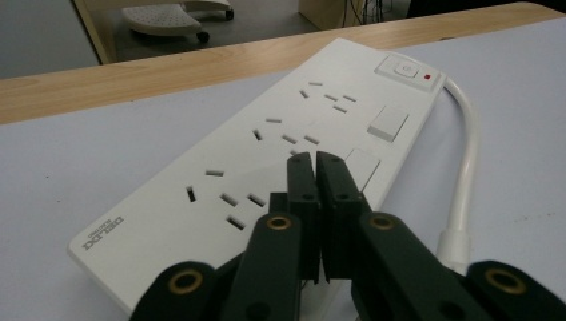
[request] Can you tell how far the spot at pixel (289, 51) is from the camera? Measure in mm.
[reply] 295 millimeters.
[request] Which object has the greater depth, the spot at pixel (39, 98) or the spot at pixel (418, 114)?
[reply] The spot at pixel (39, 98).
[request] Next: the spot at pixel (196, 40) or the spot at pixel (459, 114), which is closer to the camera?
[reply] The spot at pixel (459, 114).
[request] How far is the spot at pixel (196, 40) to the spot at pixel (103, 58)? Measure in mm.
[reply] 568 millimeters.
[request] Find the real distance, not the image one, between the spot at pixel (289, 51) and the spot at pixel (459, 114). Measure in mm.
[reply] 169 millimeters.
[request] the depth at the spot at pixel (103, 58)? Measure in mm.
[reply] 1146 millimeters.
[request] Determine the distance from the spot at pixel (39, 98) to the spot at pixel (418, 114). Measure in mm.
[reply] 276 millimeters.
